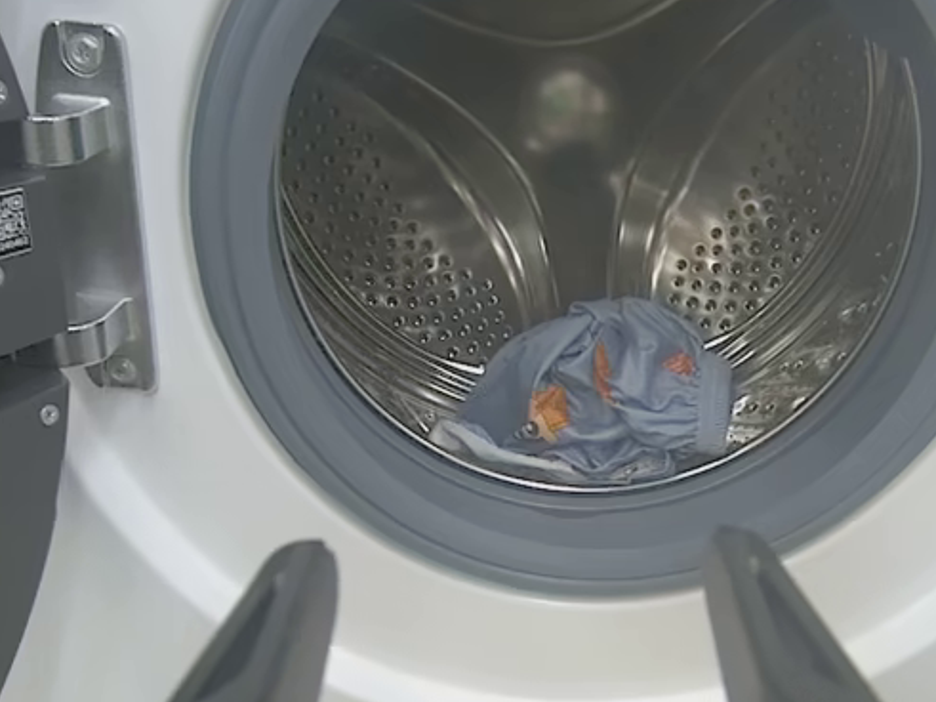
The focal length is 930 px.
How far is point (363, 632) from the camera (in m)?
0.423
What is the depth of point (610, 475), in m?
0.474
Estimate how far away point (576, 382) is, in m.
0.477
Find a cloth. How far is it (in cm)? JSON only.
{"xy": [601, 397], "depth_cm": 47.0}
